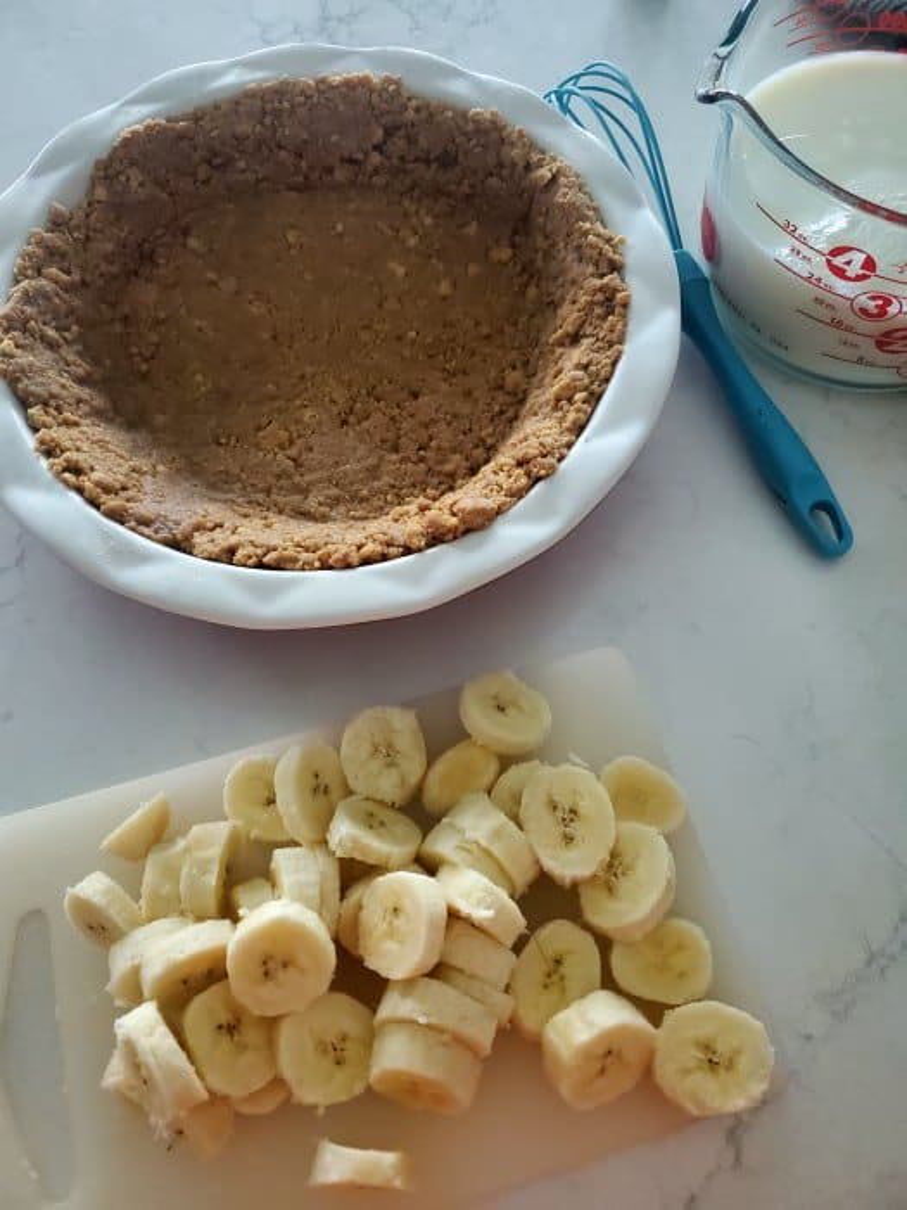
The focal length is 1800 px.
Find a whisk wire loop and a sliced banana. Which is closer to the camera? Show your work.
Whisk wire loop: pixel (615, 130), depth ≈ 77.3 cm
Sliced banana: pixel (156, 1067), depth ≈ 54.6 cm
Comparison: 54.6 < 77.3
Closer to the camera: sliced banana
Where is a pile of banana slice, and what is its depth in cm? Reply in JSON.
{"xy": [413, 932], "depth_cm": 56.2}
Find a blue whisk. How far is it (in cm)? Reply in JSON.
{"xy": [700, 315], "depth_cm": 70.0}
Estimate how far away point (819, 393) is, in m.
0.704
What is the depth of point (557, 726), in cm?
63.4
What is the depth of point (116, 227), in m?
0.687
